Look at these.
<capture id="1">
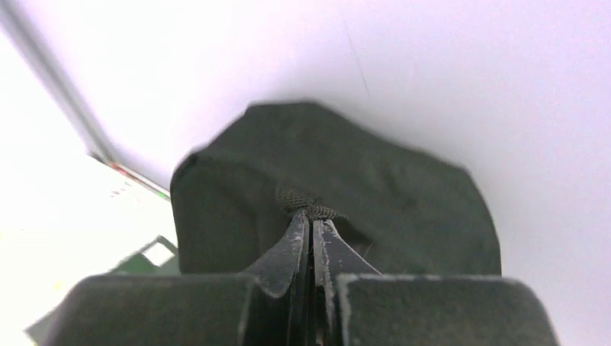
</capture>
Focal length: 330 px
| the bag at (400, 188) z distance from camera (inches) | 9.8 |
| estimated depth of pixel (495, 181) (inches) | 10.5 |
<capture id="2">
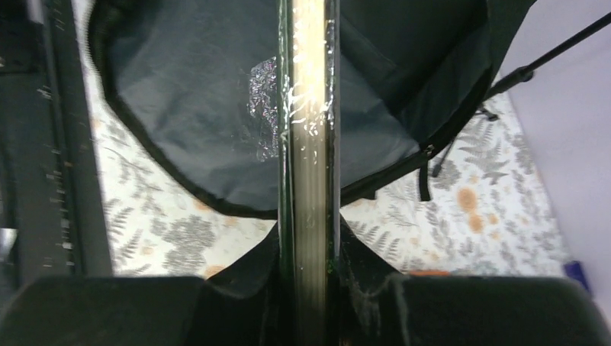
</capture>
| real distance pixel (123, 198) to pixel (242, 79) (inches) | 10.0 |
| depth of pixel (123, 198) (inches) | 16.0 |
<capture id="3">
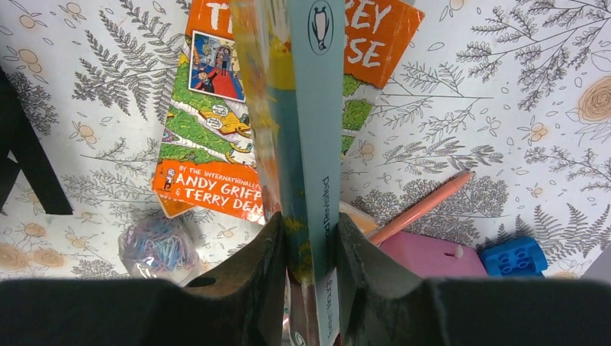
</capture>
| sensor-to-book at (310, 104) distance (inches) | 3.5 |
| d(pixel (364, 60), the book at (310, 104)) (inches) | 5.4 |
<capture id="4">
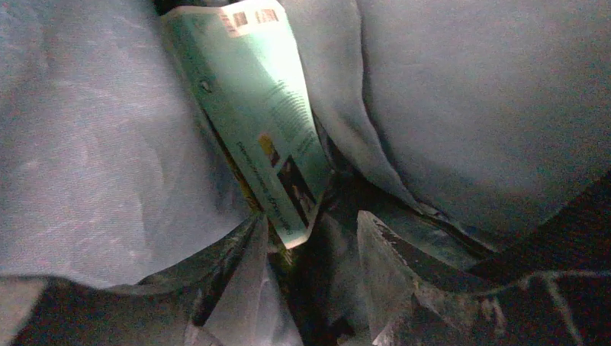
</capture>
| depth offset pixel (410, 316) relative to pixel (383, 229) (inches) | -1.9 |
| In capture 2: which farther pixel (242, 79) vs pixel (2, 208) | pixel (2, 208) |
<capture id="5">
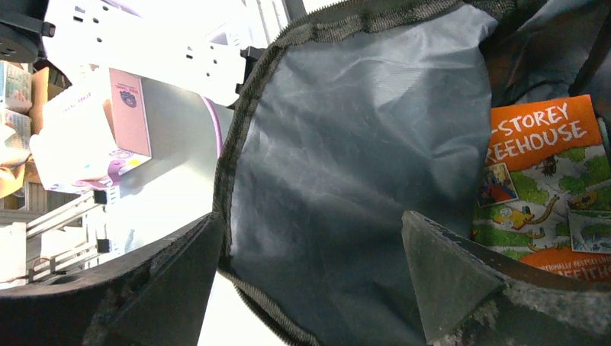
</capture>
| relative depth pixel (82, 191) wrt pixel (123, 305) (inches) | 25.1 |
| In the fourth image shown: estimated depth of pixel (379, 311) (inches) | 3.8 |
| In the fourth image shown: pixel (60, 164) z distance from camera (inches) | 4.4 |
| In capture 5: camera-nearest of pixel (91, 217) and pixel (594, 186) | pixel (594, 186) |
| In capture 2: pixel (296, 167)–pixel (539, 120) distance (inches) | 26.3 |
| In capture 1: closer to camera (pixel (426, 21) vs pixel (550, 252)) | pixel (426, 21) |
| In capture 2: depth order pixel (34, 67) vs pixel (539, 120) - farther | pixel (539, 120) |
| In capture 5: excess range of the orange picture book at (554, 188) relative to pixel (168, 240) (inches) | 8.3 |
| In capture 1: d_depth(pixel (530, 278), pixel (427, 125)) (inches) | 2.4 |
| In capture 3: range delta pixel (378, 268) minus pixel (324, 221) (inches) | -1.4 |
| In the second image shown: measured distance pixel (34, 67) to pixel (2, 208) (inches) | 6.9 |
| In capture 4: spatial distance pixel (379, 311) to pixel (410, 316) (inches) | 1.3 |
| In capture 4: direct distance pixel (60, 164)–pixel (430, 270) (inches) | 4.7 |
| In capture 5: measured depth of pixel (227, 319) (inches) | 21.0 |
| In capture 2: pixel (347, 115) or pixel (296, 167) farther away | pixel (347, 115) |
